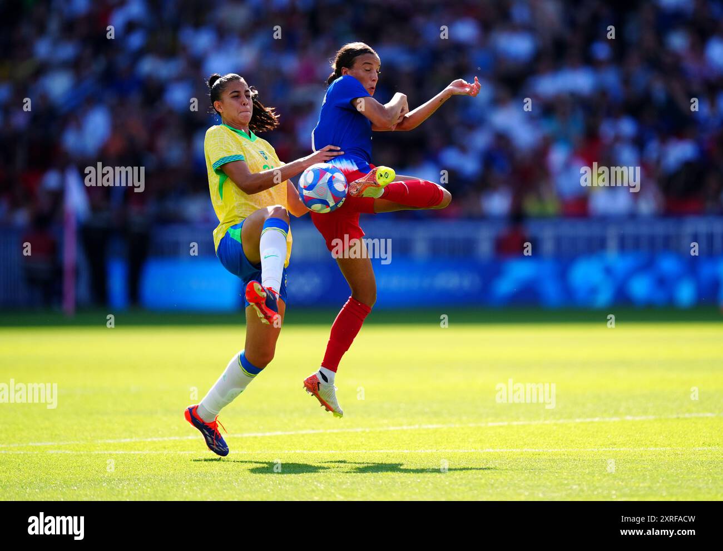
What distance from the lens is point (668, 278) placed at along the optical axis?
2203 cm

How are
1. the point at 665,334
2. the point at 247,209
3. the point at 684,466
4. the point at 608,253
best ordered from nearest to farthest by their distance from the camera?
the point at 684,466, the point at 247,209, the point at 665,334, the point at 608,253

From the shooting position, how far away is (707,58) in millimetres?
25250

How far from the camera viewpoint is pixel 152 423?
29.0 ft

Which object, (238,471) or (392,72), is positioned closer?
(238,471)

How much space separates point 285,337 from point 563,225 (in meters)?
7.16

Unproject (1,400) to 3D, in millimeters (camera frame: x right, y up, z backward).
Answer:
(-3257, -1129, -10492)

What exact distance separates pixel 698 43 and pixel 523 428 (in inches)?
763

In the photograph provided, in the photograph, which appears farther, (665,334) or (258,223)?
(665,334)

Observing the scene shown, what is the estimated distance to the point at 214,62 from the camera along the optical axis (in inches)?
1038

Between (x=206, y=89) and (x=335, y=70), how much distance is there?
1757 cm

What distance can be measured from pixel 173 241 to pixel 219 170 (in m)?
15.8

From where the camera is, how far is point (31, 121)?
85.7 ft

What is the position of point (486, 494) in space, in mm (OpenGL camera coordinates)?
(622, -1088, -5754)

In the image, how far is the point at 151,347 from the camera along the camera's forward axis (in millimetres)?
15914

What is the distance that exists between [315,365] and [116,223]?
36.3 feet

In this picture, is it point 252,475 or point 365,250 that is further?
point 365,250

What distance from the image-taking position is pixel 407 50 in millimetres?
25906

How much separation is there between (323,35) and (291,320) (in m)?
8.75

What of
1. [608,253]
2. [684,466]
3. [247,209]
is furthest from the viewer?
[608,253]

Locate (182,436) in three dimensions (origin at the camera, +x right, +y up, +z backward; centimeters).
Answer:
(-127, -114, -820)

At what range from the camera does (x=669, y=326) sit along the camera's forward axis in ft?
60.0

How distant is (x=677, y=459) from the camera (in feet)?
22.1
